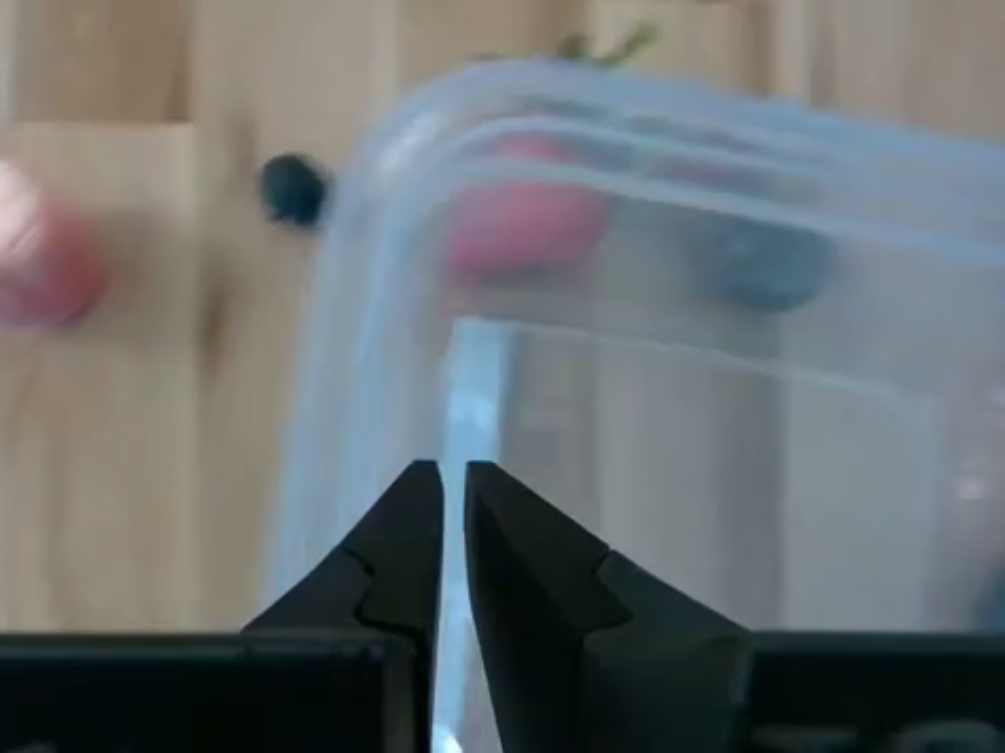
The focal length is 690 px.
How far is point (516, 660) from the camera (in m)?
0.078
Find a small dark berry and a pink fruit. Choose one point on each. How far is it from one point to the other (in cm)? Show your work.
Small dark berry: at (295, 183), depth ~ 14.1 cm
Pink fruit: at (3, 247), depth ~ 13.3 cm
Offset across the image ~ 5.8 cm
Depth offset = 14.1 - 13.3 = 0.8 cm
Straight-line distance = sqrt(offset across the image**2 + depth offset**2) = sqrt(5.8**2 + 0.8**2) = 5.9 cm
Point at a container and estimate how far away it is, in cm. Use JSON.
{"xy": [747, 348], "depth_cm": 15.7}
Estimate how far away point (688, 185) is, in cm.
15.4
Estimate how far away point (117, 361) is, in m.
0.138
